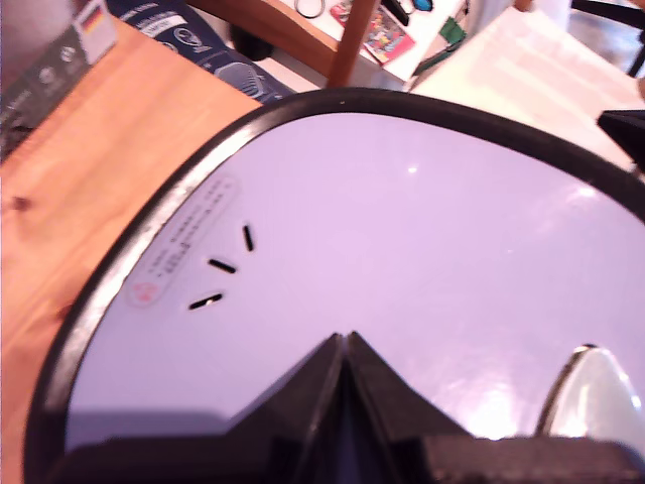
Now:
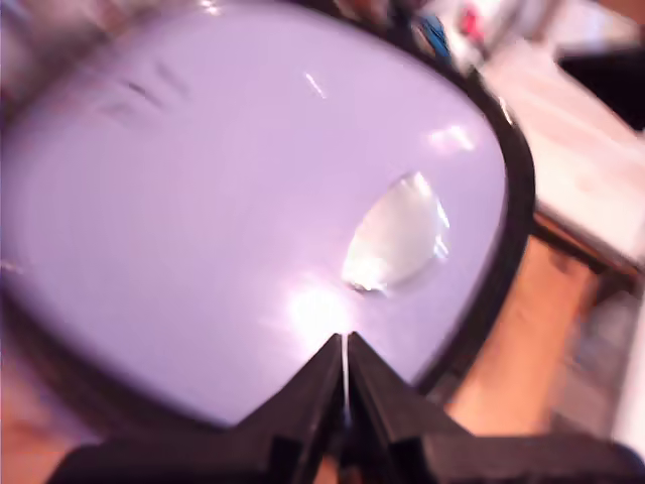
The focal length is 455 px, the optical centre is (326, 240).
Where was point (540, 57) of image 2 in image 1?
[530, 24]
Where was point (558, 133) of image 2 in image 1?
[542, 113]
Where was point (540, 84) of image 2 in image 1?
[526, 56]
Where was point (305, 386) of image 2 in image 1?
on the gripper
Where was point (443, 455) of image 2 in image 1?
on the gripper
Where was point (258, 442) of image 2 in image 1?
on the gripper
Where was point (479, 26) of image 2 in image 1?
out of view
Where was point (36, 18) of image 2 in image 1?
[12, 46]
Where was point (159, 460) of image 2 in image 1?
on the gripper
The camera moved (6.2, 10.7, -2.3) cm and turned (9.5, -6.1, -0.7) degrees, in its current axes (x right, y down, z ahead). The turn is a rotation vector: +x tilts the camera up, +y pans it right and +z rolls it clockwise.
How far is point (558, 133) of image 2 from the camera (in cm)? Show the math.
Match in image 1: (542, 113)
Lens distortion: small
Corrected for the turn = (542, 113) rotated by (-9.5, 6.1, 0.7) degrees = (598, 189)
Disparity in y = 189 − 133 = 56 px
Pixels from centre = 189 − 240 = -51 px
Depth = (focal length × move down − pixels from centre × move ahead) ÷ disparity = (455 × 10.7 − (-51) × (-2.3)) ÷ 56 = (4868.5 − 117.3) ÷ 56 = 4751.2 ÷ 56 = 84.8 cm
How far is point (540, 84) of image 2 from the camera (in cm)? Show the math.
Match in image 1: (526, 56)
Lens distortion: small
Corrected for the turn = (526, 56) rotated by (-9.5, 6.1, 0.7) degrees = (576, 134)
Disparity in y = 134 − 84 = 50 px
Pixels from centre = 134 − 240 = -106 px
Depth = (focal length × move down − pixels from centre × move ahead) ÷ disparity = (455 × 10.7 − (-106) × (-2.3)) ÷ 50 = (4868.5 − 243.8) ÷ 50 = 4624.7 ÷ 50 = 92.5 cm
